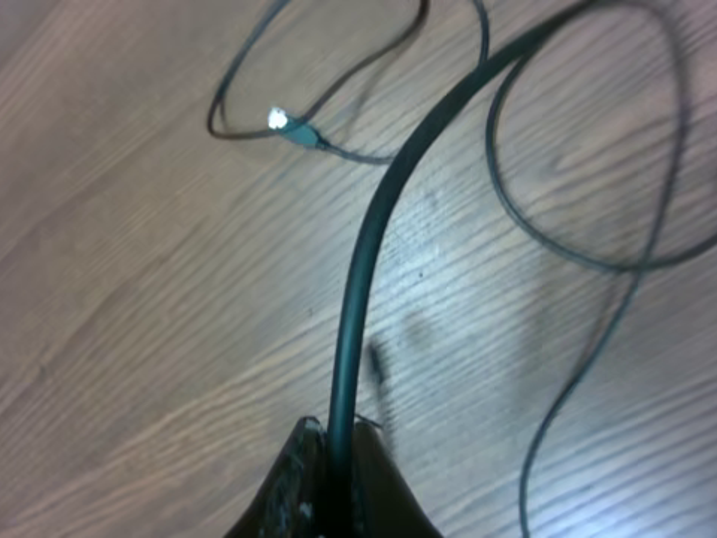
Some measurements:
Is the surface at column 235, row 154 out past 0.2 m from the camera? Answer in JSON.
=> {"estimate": true}
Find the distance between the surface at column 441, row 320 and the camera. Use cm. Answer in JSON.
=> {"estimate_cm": 34.8}
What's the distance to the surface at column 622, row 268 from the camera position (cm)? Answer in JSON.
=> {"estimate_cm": 31.7}
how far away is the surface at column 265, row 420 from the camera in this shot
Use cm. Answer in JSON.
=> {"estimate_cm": 38.8}
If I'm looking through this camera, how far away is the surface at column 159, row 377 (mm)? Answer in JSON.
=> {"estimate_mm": 414}
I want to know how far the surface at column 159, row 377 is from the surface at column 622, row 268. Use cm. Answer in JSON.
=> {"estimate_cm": 36.9}
